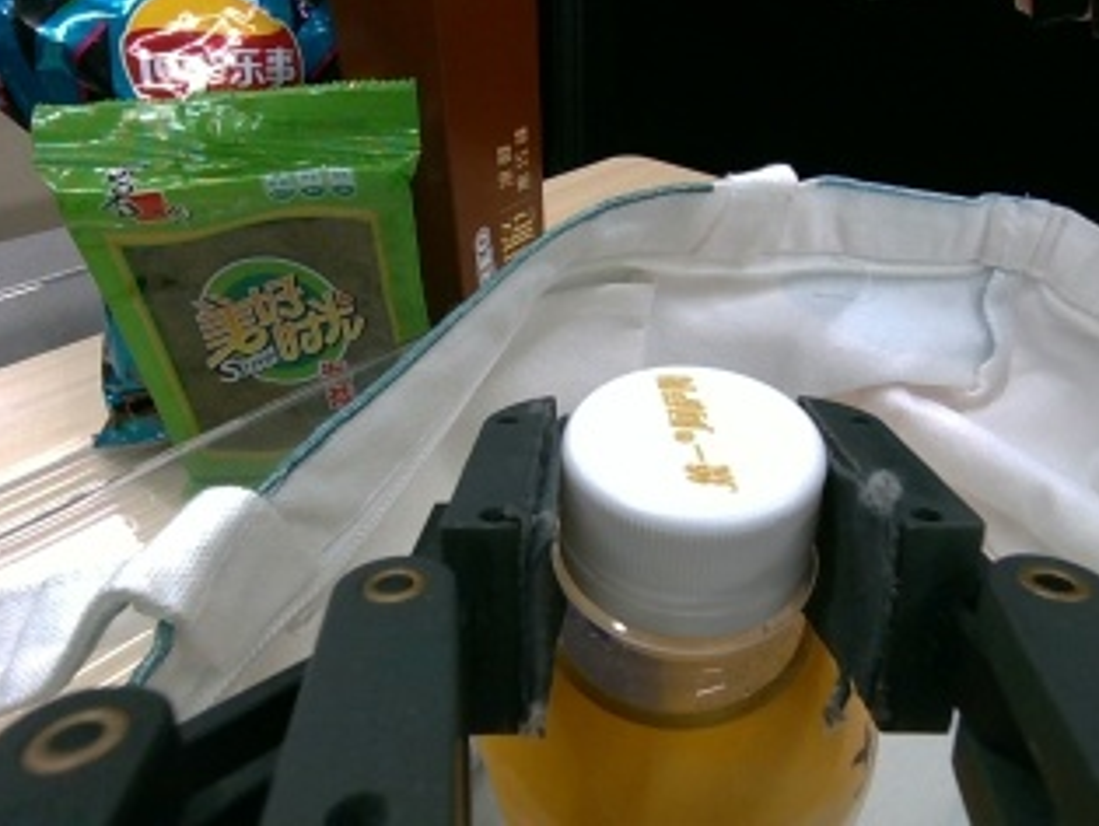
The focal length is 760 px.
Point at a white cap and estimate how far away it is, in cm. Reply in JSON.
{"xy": [691, 488], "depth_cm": 7.9}
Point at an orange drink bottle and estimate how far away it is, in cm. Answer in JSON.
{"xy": [687, 722], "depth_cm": 8.5}
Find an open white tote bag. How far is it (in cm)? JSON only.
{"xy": [1097, 421], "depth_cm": 24.1}
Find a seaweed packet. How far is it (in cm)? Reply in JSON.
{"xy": [250, 278], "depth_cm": 25.9}
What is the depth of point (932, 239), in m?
0.25
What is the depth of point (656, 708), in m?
0.09
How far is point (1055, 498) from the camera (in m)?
0.24
